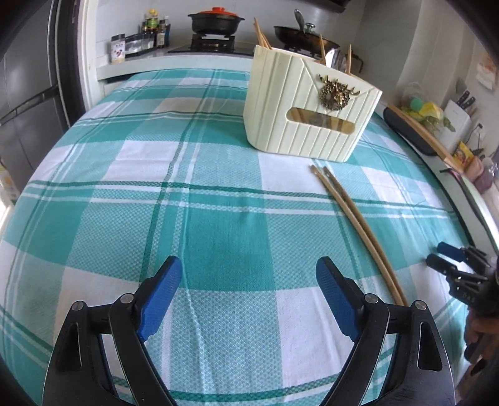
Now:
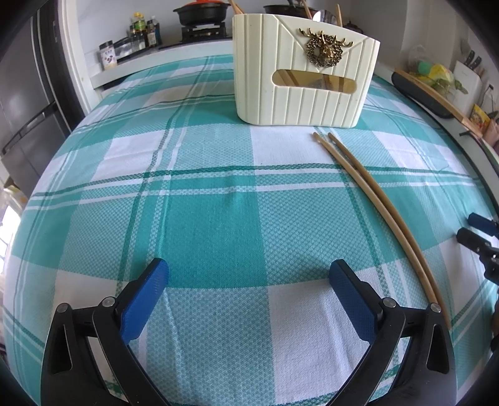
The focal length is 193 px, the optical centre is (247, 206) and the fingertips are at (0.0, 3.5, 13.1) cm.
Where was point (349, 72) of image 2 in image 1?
[351, 116]
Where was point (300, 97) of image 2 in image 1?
[306, 133]
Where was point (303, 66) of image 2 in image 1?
[314, 107]
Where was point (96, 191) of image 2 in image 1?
[110, 192]
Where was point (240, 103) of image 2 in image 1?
[252, 130]
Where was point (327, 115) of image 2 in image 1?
[325, 150]
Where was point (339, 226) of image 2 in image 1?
[329, 246]
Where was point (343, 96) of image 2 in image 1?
[341, 136]
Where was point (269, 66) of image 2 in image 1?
[286, 103]
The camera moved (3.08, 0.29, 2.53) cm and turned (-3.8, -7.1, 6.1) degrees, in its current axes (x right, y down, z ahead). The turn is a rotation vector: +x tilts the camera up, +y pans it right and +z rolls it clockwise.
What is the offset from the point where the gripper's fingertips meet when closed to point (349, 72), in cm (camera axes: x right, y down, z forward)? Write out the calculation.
Match in image 1: (351, 116)
Lens distortion: too large to triangulate
Estimated depth ≈ 14.4 cm
Right of the camera ≈ 10.6 cm
Down from the camera ≈ -13.9 cm
From the fingertips = (right, down, depth) − fingertips = (10.6, -13.9, 14.4) − (0.0, 3.5, 13.1) = (10.6, -17.4, 1.3) cm
Would closing now pinch that exact spot? no
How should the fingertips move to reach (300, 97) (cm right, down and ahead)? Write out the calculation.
Match in image 1: (306, 133)
Lens distortion: too large to triangulate
Estimated depth ≈ 17.3 cm
Right of the camera ≈ 5.5 cm
Down from the camera ≈ -11.3 cm
From the fingertips = (right, down, depth) − fingertips = (5.5, -11.3, 17.3) − (0.0, 3.5, 13.1) = (5.5, -14.8, 4.2) cm
Would closing now pinch that exact spot? no
